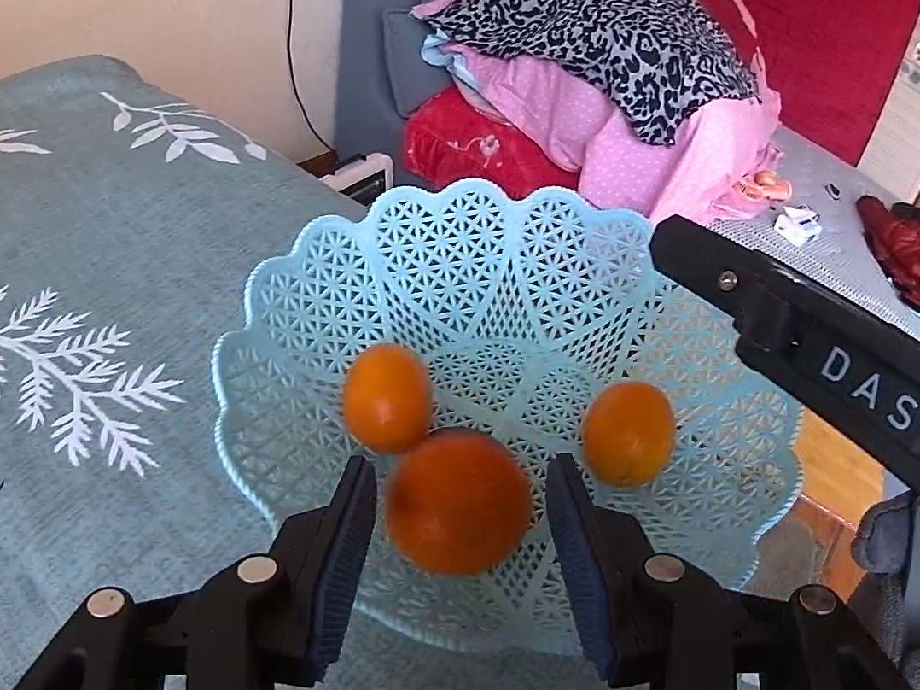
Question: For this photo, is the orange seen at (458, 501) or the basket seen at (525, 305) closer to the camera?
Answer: orange

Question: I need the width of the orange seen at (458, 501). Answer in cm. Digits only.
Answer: 4.3

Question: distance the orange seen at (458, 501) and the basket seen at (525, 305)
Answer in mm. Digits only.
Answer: 137

